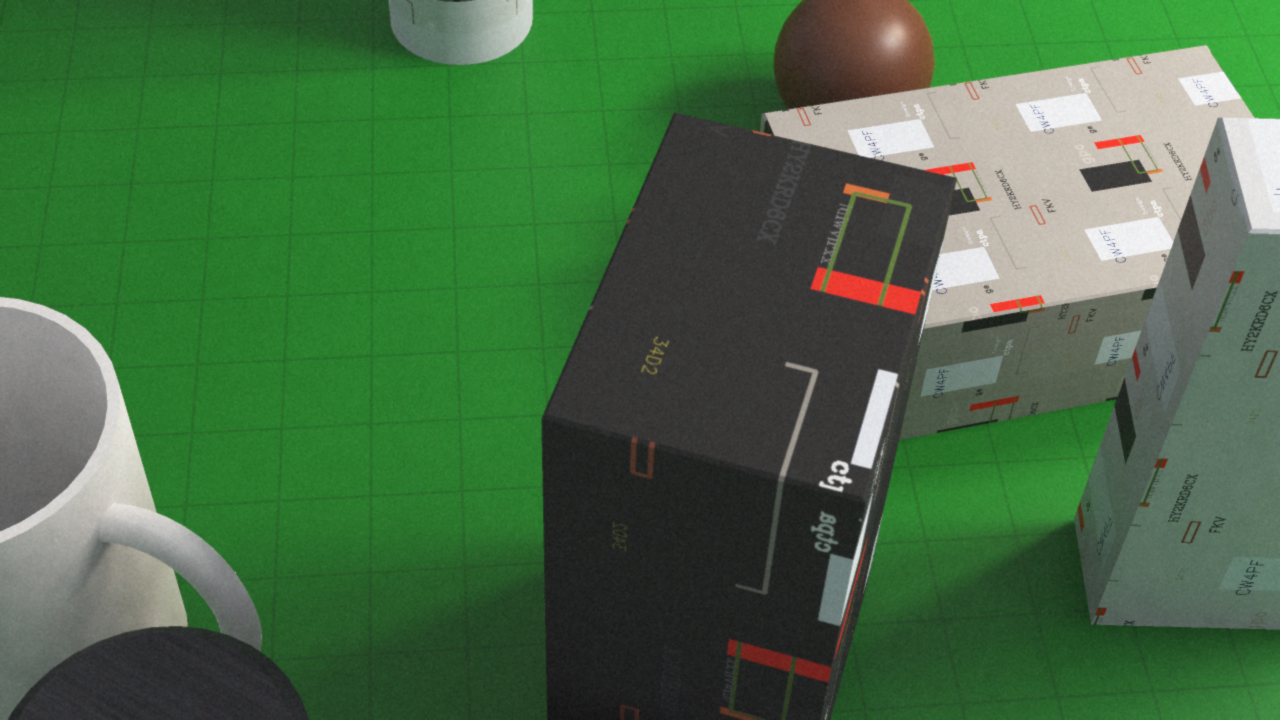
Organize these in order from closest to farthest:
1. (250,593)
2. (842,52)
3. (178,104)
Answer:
1. (250,593)
2. (842,52)
3. (178,104)

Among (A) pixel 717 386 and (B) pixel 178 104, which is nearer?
(A) pixel 717 386

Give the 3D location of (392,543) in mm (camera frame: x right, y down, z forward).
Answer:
(-74, 55, 566)

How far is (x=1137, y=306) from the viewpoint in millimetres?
572

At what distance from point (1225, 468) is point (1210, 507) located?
0.02 meters

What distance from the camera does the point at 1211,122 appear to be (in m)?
0.61

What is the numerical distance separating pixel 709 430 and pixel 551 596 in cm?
7.4

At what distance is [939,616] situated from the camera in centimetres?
55.5

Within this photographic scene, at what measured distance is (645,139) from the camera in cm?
68.0

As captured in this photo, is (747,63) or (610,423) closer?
(610,423)

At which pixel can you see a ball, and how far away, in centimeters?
(851, 51), 63.9 centimeters

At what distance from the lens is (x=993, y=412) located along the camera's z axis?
1.957ft

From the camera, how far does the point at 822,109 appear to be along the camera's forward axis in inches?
24.07

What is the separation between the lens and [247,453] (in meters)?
0.59

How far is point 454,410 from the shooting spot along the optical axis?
599 millimetres

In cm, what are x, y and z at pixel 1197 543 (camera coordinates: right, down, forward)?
(15.4, 5.1, 52.1)

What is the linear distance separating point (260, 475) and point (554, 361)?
0.10m

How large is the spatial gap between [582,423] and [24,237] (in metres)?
0.33
